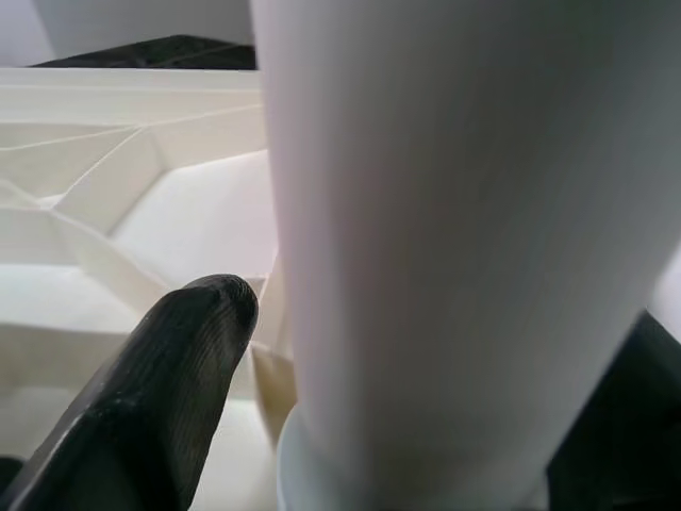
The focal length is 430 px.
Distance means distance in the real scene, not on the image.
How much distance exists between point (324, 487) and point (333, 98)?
61 mm

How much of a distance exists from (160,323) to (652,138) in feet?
0.260

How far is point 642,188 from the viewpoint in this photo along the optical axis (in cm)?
6.8

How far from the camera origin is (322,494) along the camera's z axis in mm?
66

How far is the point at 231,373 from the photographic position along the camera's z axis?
7.9cm

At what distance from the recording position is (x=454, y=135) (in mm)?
64

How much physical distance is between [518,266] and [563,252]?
10 mm

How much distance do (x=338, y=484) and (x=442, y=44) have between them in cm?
6.7

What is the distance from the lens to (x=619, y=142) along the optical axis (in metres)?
0.061

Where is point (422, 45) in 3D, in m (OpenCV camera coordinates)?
(0.012, -0.029, 0.061)

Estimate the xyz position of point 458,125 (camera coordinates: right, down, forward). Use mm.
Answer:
(17, -18, 63)

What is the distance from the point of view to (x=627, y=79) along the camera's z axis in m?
0.055

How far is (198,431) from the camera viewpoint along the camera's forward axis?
64 millimetres

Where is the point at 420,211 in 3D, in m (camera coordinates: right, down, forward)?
(0.012, -0.006, 0.065)

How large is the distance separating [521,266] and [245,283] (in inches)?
2.29

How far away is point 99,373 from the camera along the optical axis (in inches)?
2.55

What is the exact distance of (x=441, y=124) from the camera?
65mm

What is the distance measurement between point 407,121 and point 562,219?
1.12 inches
